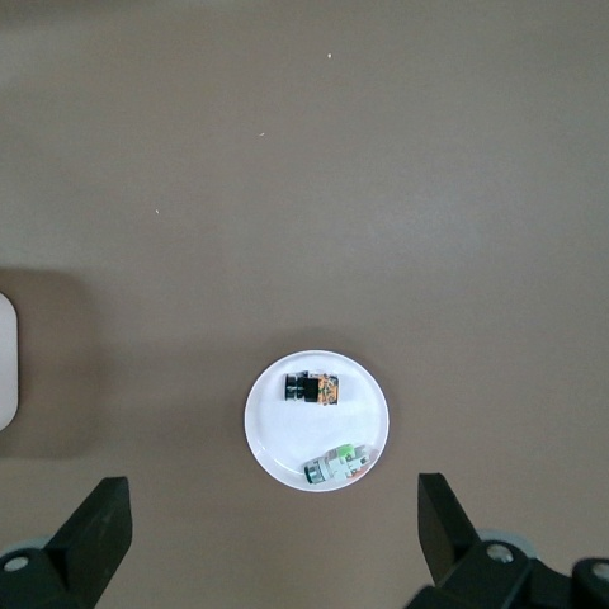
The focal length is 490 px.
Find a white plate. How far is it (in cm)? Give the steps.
Pixel: (278, 438)
Edges: (244, 421), (388, 421)
Size in the image = 388 - 244 = 144 px
True size ≈ 18.6 cm
Distance from the camera = focal length × true size / size in the image = 490 × 18.6 / 144 = 63.3 cm
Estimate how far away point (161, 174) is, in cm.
63.2
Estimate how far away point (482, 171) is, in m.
0.611
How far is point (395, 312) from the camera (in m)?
0.628
